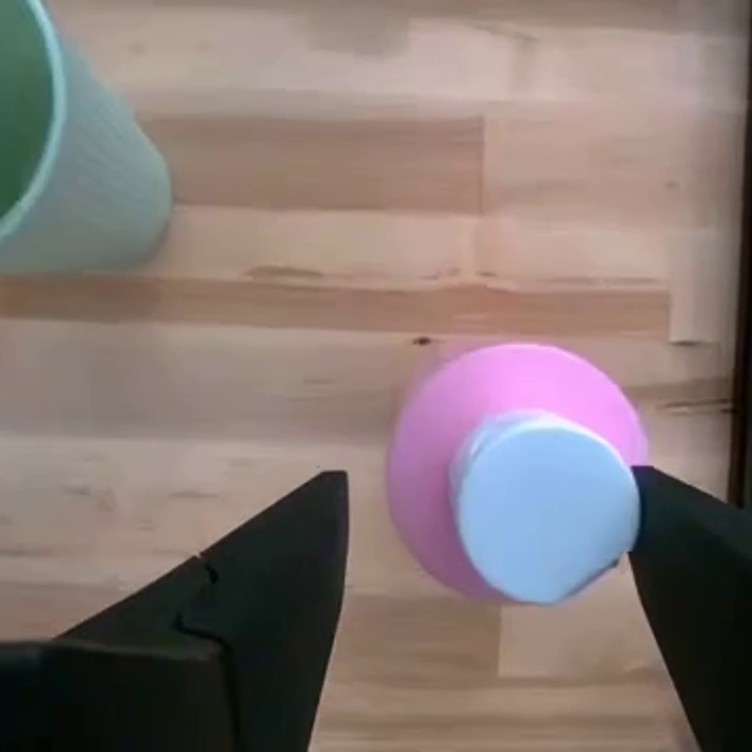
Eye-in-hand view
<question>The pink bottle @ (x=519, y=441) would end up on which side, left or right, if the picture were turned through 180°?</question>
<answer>Left</answer>
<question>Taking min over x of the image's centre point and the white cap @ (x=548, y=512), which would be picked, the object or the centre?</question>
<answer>The centre</answer>
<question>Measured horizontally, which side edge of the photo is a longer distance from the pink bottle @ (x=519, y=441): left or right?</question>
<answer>Left</answer>
